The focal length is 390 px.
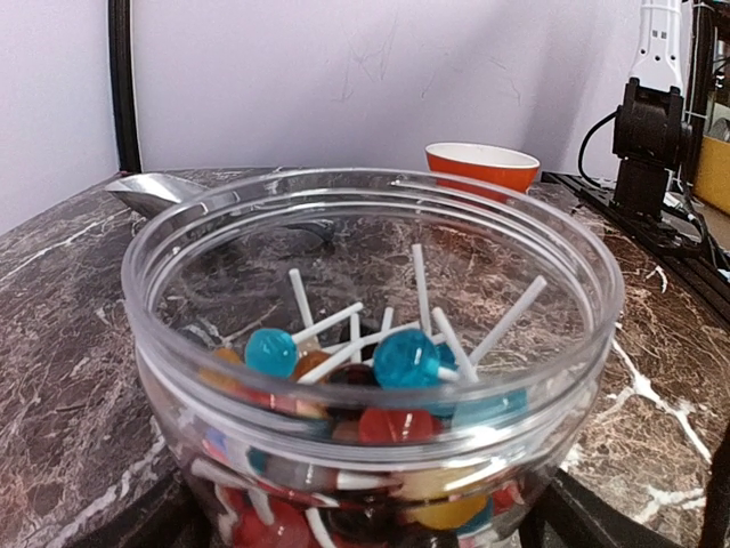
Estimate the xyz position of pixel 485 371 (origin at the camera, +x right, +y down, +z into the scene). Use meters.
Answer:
(0.062, 0.046, 0.176)

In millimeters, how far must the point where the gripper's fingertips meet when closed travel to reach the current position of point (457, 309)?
146

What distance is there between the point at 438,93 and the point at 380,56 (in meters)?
0.10

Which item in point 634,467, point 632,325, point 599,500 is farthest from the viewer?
point 632,325

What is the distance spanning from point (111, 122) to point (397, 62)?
502 millimetres

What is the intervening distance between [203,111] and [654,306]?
66.5 centimetres

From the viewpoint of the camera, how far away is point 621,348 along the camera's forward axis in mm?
184

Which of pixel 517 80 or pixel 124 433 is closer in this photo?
pixel 124 433

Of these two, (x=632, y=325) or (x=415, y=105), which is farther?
(x=415, y=105)

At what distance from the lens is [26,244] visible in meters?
0.31

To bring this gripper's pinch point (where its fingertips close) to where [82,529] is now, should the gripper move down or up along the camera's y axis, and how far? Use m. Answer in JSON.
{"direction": "down", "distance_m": 0.033}

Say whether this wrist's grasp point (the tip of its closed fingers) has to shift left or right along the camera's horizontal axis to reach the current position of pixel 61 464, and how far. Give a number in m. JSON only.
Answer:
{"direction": "left", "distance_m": 0.120}

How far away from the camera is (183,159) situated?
62.9 cm

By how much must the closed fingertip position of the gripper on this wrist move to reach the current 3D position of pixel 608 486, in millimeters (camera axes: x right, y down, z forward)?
(93, 25, 19)

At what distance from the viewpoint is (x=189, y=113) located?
0.59 meters

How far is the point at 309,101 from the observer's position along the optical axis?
1.857 feet

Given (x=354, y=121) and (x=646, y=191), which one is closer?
(x=646, y=191)

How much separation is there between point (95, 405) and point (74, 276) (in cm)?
15.6

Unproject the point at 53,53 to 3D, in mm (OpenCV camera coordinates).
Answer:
(-446, -328, 390)

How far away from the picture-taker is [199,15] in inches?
20.11

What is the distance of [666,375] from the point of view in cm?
16.1

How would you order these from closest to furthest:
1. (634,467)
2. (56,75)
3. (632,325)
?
(634,467) < (632,325) < (56,75)

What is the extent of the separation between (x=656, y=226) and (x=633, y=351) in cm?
23.4

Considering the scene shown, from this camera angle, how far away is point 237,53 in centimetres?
53.8

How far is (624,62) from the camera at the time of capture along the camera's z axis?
0.47 m

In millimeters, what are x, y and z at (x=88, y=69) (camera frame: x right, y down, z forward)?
(-438, -338, 476)

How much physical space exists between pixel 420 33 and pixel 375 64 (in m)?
0.08
